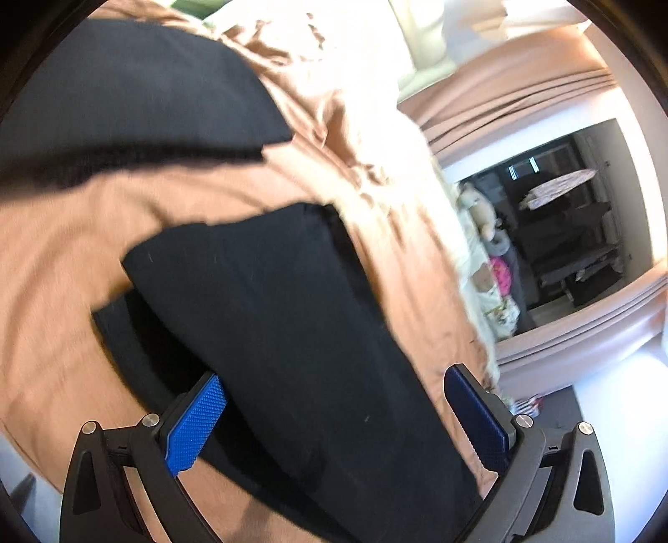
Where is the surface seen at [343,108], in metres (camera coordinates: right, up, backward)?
(0.014, 0.303, -0.358)

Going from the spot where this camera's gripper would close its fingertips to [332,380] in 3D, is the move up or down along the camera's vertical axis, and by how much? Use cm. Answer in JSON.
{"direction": "down", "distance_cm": 4.4}

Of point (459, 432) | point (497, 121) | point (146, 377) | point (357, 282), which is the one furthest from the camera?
point (497, 121)

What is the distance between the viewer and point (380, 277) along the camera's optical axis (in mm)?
382

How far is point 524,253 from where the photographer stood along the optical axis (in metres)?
1.562

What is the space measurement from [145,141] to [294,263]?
0.160 metres

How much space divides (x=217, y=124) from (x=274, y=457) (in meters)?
0.261

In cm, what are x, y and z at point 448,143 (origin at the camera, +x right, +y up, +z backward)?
(64.9, 83.4, -120.7)

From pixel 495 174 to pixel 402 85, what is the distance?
1327 millimetres

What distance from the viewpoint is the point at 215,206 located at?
18.7cm

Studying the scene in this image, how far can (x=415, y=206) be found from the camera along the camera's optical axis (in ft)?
2.645

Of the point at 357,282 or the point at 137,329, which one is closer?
the point at 137,329

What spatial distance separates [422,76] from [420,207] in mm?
985

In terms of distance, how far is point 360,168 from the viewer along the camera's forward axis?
470 mm

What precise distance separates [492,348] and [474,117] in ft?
4.550

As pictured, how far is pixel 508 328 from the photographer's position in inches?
60.58

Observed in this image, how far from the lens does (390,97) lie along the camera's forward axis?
2.029 feet

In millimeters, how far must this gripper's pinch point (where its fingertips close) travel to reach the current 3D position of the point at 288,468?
91

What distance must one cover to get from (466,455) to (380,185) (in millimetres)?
658

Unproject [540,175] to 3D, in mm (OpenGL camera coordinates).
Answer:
(1883, 1040, -1628)

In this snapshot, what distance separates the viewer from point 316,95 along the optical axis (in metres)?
0.322

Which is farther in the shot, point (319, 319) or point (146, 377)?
point (319, 319)

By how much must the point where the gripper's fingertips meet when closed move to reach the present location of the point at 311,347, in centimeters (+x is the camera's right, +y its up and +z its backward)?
(-2.0, -1.3, -7.5)

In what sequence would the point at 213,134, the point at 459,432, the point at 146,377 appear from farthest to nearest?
the point at 459,432 → the point at 213,134 → the point at 146,377

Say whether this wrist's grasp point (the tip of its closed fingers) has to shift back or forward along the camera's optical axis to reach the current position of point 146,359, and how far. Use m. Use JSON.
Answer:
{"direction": "back", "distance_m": 0.030}

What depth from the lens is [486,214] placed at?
4.585 ft
